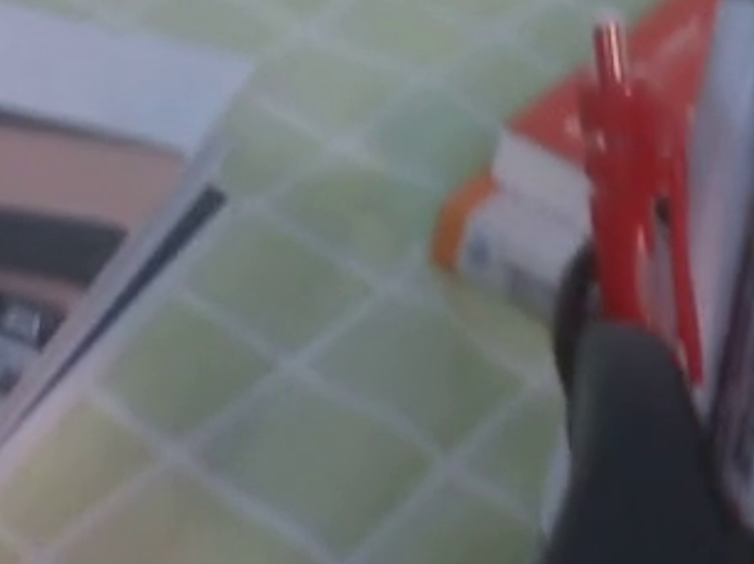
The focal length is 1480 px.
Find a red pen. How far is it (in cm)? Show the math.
Location: (634, 136)
Endpoints: (589, 205), (687, 197)
Apparent size = √((687 - 589)² + (205 - 197)²) = 98 px
Physical size ≈ 1.6 cm
Depth = focal length × physical size / apparent size = 1480 × 1.6 / 98 = 24.2 cm
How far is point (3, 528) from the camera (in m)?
0.320
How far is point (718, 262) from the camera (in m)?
0.248
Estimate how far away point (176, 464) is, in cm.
34.0
